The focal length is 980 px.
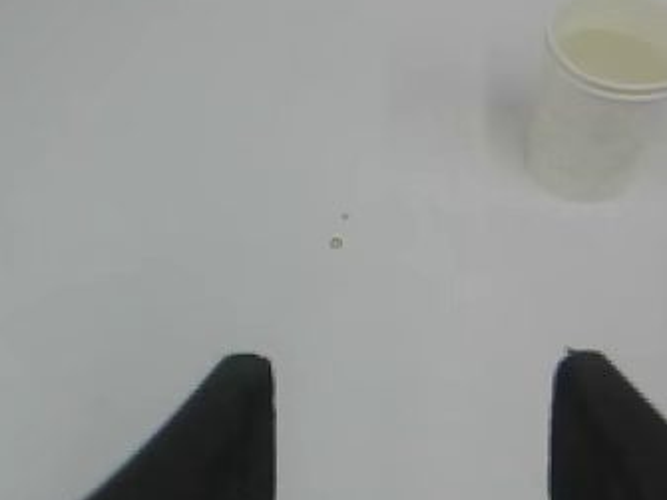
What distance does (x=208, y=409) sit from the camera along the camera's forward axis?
105 mm

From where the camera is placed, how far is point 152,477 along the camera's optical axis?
3.61 inches

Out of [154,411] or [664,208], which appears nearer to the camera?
[154,411]

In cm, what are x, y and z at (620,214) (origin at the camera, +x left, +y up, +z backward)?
(-14.2, 1.7, -47.6)

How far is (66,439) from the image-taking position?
397mm

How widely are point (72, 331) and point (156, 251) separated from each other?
5.2 cm

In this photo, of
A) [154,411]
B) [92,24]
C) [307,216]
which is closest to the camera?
[154,411]

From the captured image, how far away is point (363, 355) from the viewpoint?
422mm

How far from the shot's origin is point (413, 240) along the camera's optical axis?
18.18 inches

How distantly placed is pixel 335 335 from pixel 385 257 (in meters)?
0.048

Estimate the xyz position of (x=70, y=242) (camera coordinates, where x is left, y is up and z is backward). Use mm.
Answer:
(118, 4, -454)

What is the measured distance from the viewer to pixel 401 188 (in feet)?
1.578

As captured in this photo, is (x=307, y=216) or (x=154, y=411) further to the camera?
(x=307, y=216)

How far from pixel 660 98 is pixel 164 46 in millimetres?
269

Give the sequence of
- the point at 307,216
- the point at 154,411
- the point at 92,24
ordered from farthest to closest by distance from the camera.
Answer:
the point at 92,24 > the point at 307,216 > the point at 154,411

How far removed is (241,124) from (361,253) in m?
0.101

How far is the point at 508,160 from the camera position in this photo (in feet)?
1.622

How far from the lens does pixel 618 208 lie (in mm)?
479

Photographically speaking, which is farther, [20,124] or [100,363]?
[20,124]

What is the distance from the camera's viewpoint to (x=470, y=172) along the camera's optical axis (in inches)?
19.25

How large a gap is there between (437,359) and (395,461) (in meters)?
0.050

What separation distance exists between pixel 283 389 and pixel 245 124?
154 mm

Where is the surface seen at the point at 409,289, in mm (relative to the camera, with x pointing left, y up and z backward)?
(-34, -18, -444)
